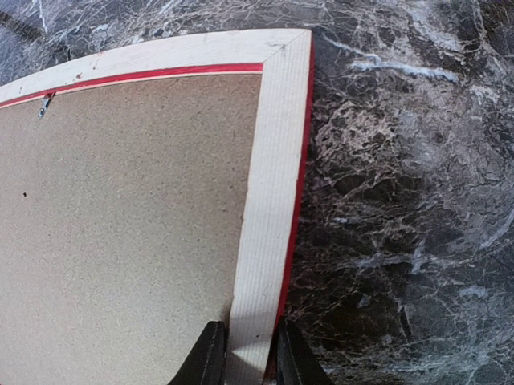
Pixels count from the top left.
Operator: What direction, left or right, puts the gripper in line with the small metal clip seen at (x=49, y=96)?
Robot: Left
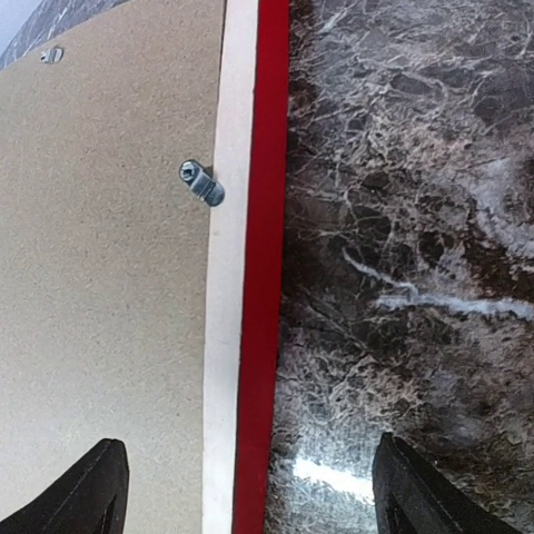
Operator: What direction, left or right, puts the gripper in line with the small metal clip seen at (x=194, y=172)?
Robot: Left
